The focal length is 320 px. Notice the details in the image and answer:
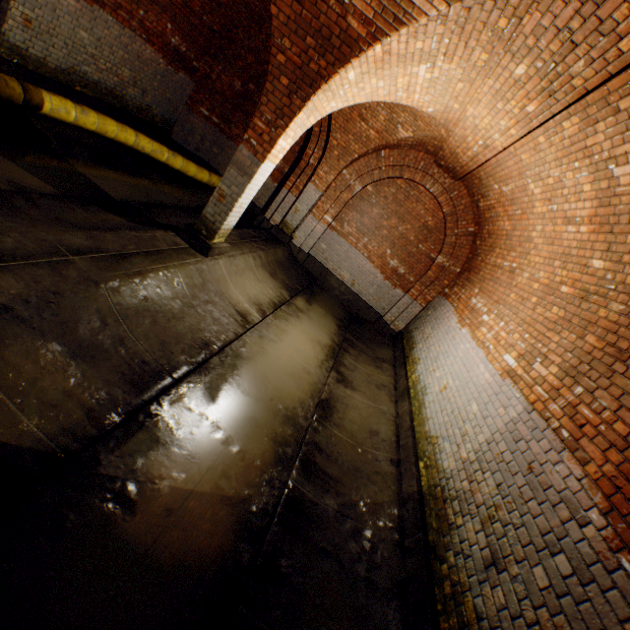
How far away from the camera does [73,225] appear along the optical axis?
4078 millimetres

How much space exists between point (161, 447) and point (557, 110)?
17.2 feet

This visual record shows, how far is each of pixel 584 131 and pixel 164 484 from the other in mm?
5396

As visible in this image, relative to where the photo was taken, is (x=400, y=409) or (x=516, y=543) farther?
(x=400, y=409)

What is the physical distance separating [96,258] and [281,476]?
327 centimetres

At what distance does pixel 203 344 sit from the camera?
4238 millimetres

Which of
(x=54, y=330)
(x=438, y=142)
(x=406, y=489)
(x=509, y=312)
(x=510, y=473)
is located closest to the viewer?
(x=54, y=330)

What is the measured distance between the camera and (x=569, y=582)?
2088mm

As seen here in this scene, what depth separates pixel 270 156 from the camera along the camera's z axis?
4.86 meters

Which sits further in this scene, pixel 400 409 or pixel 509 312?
pixel 400 409

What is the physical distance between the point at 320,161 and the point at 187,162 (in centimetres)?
376

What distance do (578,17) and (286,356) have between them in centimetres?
509

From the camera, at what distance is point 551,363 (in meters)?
3.54

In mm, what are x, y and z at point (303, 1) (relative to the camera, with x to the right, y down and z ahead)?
(-135, -3746, 3764)

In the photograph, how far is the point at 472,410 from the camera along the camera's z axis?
4.21m

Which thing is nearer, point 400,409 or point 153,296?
point 153,296

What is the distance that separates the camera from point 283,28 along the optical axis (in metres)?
4.06

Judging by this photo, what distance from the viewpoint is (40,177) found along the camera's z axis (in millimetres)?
4910

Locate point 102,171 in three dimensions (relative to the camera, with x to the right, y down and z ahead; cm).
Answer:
(-433, -293, 643)

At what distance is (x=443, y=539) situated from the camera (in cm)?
315

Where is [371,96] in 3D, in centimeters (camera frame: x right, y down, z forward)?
(90, -348, 502)

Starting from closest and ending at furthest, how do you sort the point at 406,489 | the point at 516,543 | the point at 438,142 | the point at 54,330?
the point at 516,543, the point at 54,330, the point at 406,489, the point at 438,142

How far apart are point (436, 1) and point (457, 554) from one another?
521 centimetres
